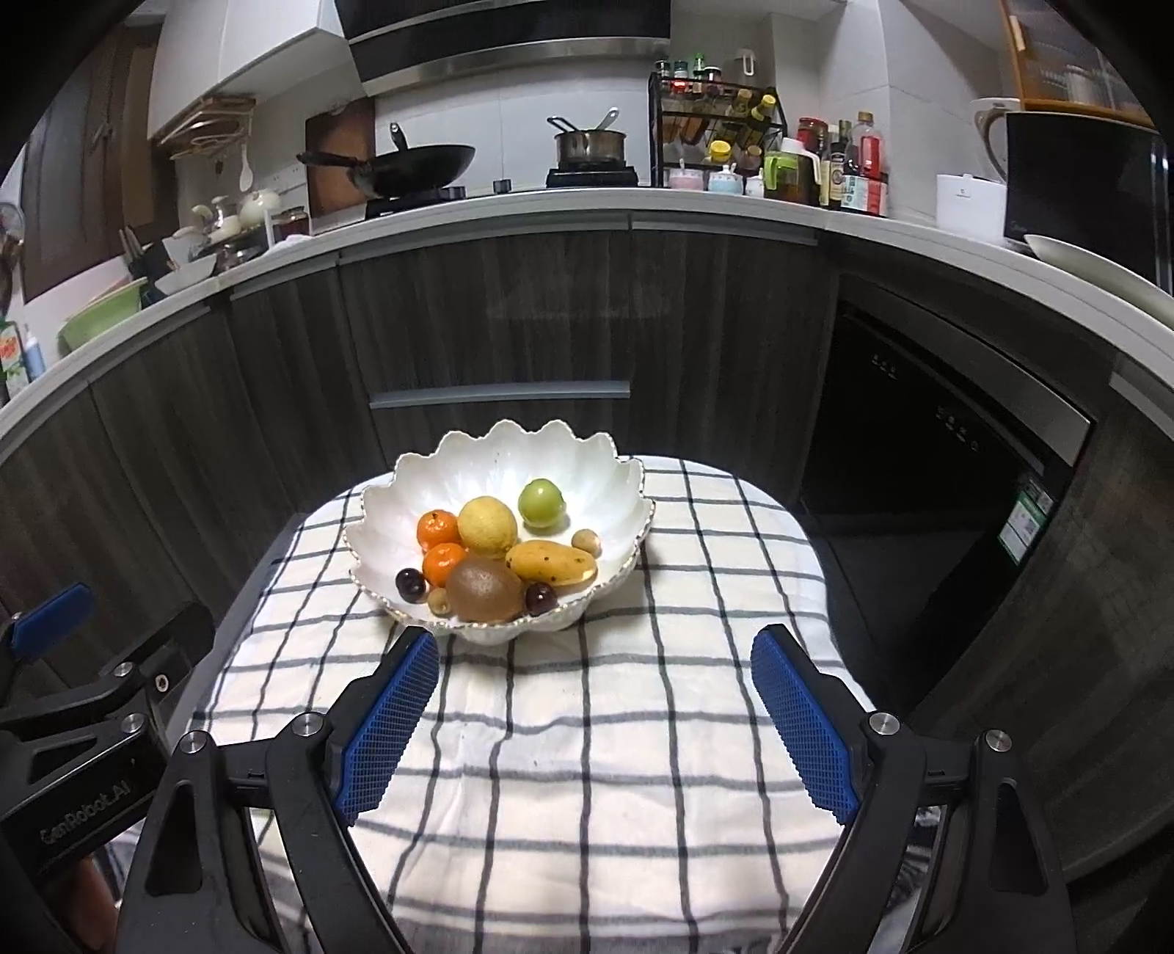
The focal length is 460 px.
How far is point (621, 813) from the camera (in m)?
0.246
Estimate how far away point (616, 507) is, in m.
0.449
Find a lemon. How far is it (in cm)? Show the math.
Pixel: (486, 525)
Endpoints: (458, 527), (516, 527)
Span in the image = 516 − 458 = 58 px
Actual span ≈ 5.5 cm
Distance = focal length × actual span / span in the image = 460 × 5.5 / 58 = 43.6 cm
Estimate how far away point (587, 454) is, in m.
0.489
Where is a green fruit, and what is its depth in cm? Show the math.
Pixel: (540, 505)
Endpoints: (529, 483), (552, 525)
Span in the image = √((552 − 529)² + (525 − 483)²) = 48 px
Actual span ≈ 4.7 cm
Distance = focal length × actual span / span in the image = 460 × 4.7 / 48 = 45.0 cm
